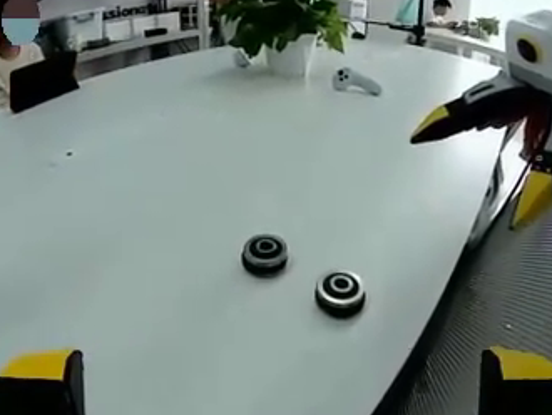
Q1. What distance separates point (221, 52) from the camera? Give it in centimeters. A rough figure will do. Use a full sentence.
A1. Point (221, 52) sits 132 cm from the camera.

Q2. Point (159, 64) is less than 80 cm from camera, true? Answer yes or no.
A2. no

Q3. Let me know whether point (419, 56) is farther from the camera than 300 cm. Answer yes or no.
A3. no

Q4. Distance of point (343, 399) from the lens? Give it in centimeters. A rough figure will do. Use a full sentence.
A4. Seen from the camera, point (343, 399) lies at a depth of 23 cm.

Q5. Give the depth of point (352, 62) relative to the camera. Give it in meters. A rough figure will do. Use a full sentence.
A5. Seen from the camera, point (352, 62) lies at a depth of 1.16 m.

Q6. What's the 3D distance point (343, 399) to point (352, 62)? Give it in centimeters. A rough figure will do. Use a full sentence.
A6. The actual distance between point (343, 399) and point (352, 62) is close to 116 cm.

